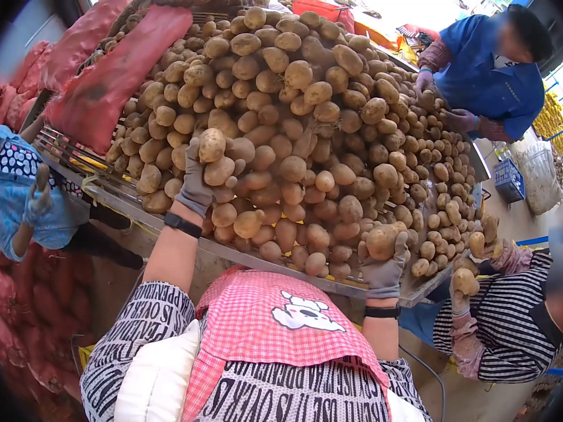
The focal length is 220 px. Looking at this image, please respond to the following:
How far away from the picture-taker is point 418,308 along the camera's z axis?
28.04 inches

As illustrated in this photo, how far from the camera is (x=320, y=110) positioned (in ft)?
1.39

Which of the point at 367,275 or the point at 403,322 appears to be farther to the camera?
the point at 403,322

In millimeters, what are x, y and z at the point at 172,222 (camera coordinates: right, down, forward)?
(-195, 21, 350)

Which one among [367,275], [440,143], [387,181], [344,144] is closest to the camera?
[367,275]

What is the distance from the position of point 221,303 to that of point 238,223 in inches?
9.14

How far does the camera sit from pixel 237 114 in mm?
491

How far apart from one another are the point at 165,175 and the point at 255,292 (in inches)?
15.50

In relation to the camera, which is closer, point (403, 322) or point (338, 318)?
point (338, 318)

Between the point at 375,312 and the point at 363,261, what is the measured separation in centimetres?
11.4

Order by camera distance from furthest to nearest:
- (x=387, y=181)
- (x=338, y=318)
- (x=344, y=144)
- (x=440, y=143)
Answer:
(x=440, y=143), (x=344, y=144), (x=387, y=181), (x=338, y=318)

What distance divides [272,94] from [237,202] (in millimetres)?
264

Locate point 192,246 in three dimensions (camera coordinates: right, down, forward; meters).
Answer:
(-0.162, 0.066, 0.366)

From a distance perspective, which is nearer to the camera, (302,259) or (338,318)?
(338,318)

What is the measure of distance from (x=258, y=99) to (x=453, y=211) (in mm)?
698

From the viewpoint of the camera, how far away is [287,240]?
505 millimetres

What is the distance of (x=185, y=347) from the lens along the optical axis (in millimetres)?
164

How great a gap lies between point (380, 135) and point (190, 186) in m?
0.49

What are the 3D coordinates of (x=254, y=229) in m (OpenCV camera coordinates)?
(-0.060, 0.042, 0.475)

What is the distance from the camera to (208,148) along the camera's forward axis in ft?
1.08

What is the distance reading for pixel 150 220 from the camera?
43.8cm

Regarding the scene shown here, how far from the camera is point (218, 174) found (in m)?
0.36

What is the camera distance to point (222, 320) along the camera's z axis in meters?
0.22
